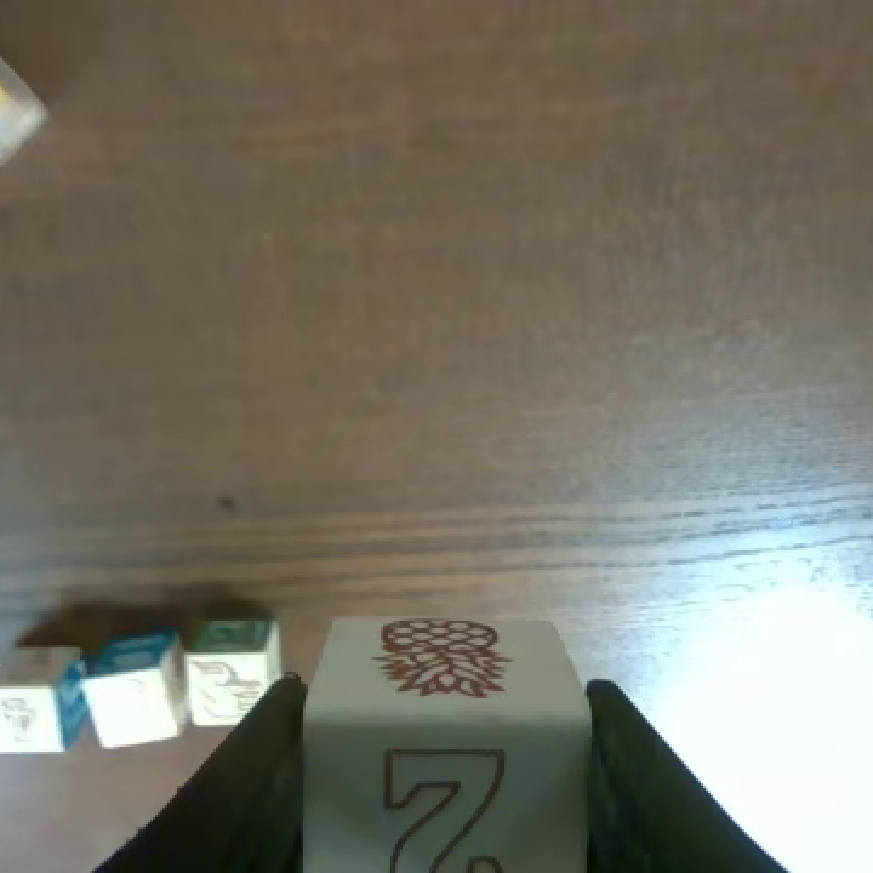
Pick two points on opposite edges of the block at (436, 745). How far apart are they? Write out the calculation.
Real size ≈ 2.9 cm
Opposite edges: (304, 745), (588, 745)
Size in the image = 588 − 304 = 284 px
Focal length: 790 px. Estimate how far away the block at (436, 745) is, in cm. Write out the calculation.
Distance = focal length × real size / size in the image = 790 × 2.9 / 284 = 8.1 cm
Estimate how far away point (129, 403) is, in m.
0.298
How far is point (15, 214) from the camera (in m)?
0.280
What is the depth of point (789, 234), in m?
0.296
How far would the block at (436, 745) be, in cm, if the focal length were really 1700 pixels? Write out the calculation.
Distance = focal length × real size / size in the image = 1700 × 2.9 / 284 = 17.4 cm
